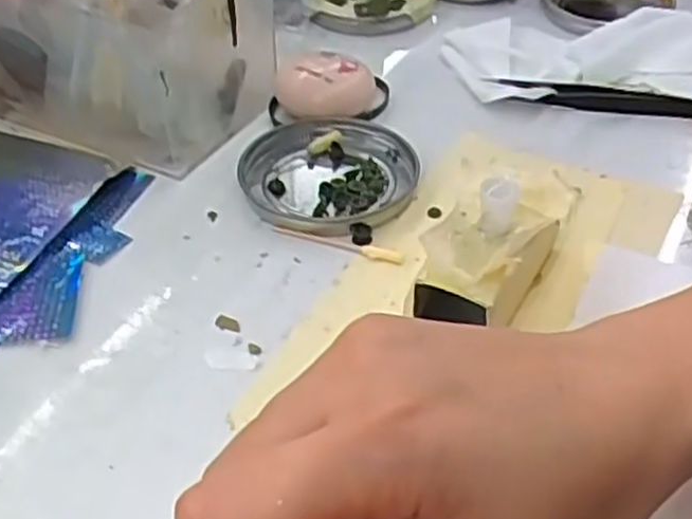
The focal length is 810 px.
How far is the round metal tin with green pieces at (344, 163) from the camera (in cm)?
36.9
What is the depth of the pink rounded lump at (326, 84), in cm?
40.1
